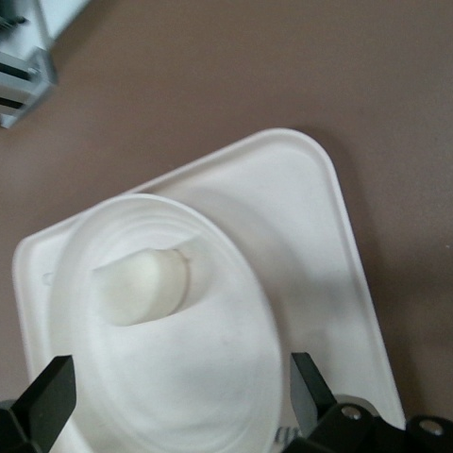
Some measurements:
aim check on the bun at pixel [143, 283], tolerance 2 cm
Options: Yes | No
No
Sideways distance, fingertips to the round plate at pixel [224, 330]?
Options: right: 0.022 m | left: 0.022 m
right: 0.022 m
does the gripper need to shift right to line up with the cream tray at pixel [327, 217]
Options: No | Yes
Yes
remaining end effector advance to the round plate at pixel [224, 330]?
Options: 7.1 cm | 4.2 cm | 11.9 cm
7.1 cm
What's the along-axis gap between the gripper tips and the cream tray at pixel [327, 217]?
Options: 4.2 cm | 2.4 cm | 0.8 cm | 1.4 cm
4.2 cm
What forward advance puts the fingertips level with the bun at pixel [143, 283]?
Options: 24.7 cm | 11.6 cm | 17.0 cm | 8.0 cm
8.0 cm
